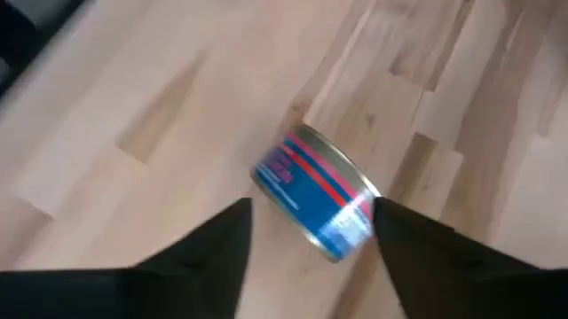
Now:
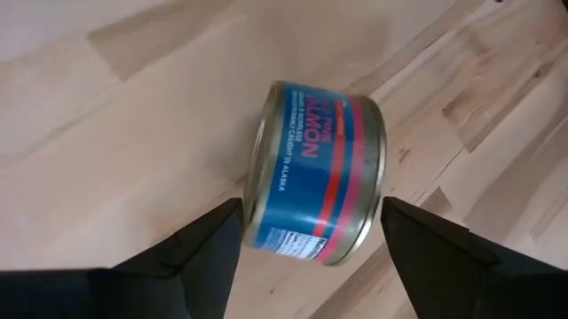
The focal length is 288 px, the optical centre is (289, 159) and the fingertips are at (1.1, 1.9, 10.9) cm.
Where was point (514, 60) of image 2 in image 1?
[438, 0]
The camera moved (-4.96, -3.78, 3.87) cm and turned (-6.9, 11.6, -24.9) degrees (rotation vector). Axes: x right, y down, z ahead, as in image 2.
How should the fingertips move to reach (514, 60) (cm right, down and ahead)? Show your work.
In image 1: (438, 0)
Lens distortion: small
With the camera's turn undone = (438, 0) rotated by (6.9, -11.6, 24.9) degrees = (434, 36)
Parallax in x = 434 - 514 = -80 px
Pixels from centre = 434 - 289 = 145 px
Depth = (focal length × move right - pixels from centre × move ahead) / parallax = (288 × (-4.96) - 145 × 3.87) / (-80) = (-1428.48 - 561.15) / (-80) = -1989.63 / (-80) = 24.9 cm
Right of the camera ≈ 19.7 cm
Down from the camera ≈ -8.6 cm
Offset = (right, down, depth) - fingertips = (19.7, -8.6, 24.9) - (1.1, 1.9, 10.9) = (18.6, -10.5, 14.0) cm
Between the fingers? no
